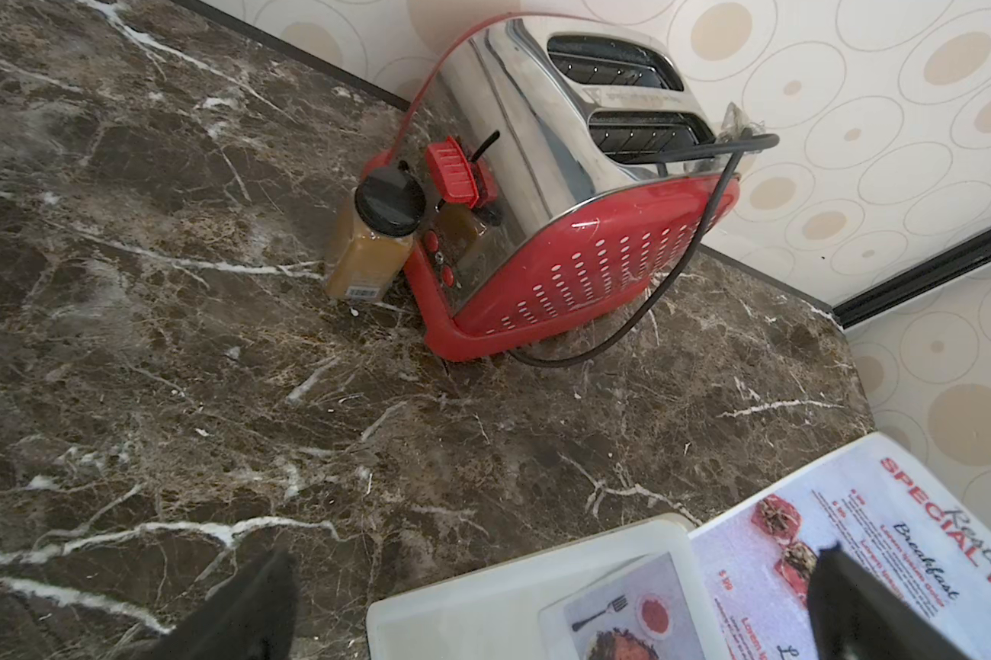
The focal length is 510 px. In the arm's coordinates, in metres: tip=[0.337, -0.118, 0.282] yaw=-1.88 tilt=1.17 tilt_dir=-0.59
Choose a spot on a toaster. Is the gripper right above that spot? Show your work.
Toaster: at (553, 125)
Spot straight below the gripper: (284, 642)
Offset right in the image: about 0.054 m
Offset up in the image: about 0.246 m
Image right, in the arm's axes = (cos(yaw), sin(yaw)) = (cos(-1.88), sin(-1.88)) = (-0.304, -0.953)
Image up, in the arm's axes = (-sin(yaw), cos(yaw)) = (0.953, -0.304)
Move = offset right * image right + offset up * image up = 0.054 * (-0.304, -0.953) + 0.246 * (0.953, -0.304) = (0.218, -0.126) m
New position = tip + move = (0.337, -0.118) + (0.218, -0.126) = (0.555, -0.244) m
Distance to move = sqrt(0.218^2 + (-0.126)^2) = 0.252 m
Lined up (within 0.02 m)? 0.252 >= 0.02, so no
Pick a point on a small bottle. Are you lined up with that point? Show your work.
Small bottle: at (381, 217)
Spot straight below the gripper: (284, 642)
Offset right in the image: about -0.019 m, ignoring height (the point only appears right of the landing spot because of the viewpoint)
Offset up in the image: about 0.205 m
Image right, in the arm's axes = (cos(yaw), sin(yaw)) = (cos(-1.88), sin(-1.88)) = (-0.304, -0.953)
Image up, in the arm's axes = (-sin(yaw), cos(yaw)) = (0.953, -0.304)
Move = offset right * image right + offset up * image up = -0.019 * (-0.304, -0.953) + 0.205 * (0.953, -0.304) = (0.201, -0.044) m
New position = tip + move = (0.337, -0.118) + (0.201, -0.044) = (0.538, -0.162) m
Distance to move = sqrt(0.201^2 + (-0.044)^2) = 0.206 m
Lined up (within 0.02 m)? 0.206 >= 0.02, so no
